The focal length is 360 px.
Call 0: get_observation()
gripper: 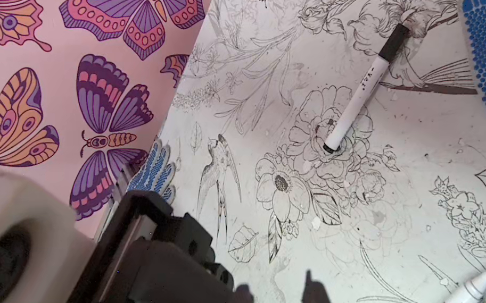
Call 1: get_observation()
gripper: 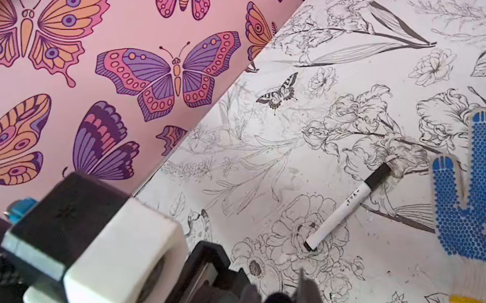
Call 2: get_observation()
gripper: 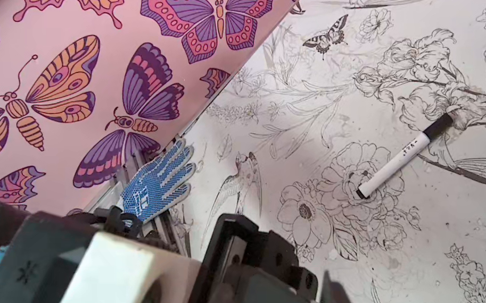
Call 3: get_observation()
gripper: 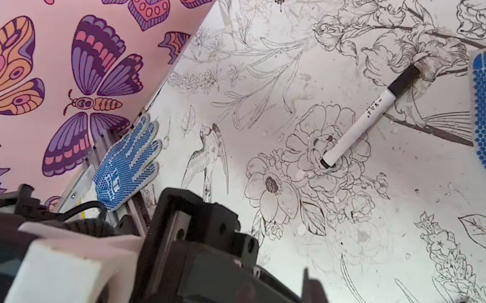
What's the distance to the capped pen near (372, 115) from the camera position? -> 361 mm
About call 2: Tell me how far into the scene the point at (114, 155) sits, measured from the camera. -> 795 mm
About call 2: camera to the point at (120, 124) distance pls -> 760 mm
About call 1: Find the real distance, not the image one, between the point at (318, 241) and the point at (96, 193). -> 352 mm
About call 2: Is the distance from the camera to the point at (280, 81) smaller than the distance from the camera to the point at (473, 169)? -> No
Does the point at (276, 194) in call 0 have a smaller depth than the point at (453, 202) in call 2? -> No
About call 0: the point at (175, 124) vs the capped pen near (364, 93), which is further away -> The point at (175, 124)
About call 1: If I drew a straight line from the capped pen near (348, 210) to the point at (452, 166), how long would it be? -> 127 mm
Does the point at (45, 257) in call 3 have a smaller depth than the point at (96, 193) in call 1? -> Yes
